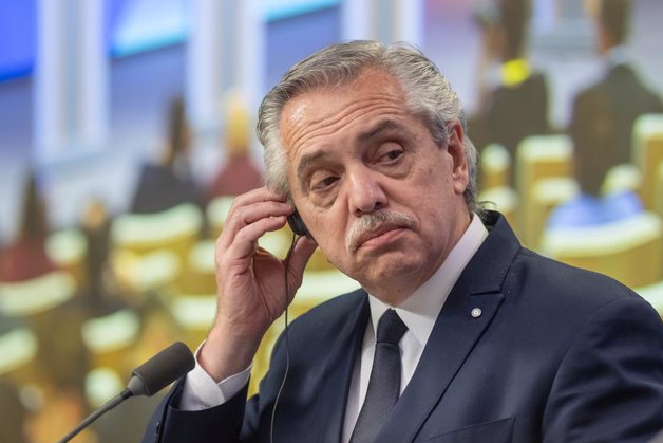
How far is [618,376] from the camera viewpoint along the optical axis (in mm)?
3648

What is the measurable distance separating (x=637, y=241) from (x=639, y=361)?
11.0ft

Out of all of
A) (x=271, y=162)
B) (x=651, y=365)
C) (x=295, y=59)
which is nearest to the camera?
(x=651, y=365)

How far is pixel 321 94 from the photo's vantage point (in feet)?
14.3

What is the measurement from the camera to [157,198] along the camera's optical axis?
26.5 feet

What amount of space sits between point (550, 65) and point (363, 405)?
3.16 metres

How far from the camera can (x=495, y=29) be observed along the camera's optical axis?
7361 millimetres

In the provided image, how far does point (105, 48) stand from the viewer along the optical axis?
27.5ft

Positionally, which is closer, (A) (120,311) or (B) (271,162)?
(B) (271,162)

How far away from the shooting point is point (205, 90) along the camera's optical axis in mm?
8009

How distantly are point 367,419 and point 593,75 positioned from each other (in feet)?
10.3

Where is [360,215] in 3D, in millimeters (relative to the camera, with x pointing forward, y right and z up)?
(4117, 52, 11)

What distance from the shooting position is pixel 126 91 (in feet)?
26.9

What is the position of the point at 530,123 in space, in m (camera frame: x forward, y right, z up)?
(7.28, 0.63, 0.31)

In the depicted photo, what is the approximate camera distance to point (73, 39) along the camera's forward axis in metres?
8.35

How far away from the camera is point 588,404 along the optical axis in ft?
11.9

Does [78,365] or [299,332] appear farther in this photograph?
[78,365]

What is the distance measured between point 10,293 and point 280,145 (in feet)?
12.8

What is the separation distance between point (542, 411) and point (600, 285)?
32 cm

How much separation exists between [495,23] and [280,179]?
2.88 m

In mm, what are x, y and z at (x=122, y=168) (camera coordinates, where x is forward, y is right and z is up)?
(8156, -738, 187)

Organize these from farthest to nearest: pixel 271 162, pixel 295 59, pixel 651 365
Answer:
pixel 295 59, pixel 271 162, pixel 651 365

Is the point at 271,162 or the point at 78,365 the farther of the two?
the point at 78,365
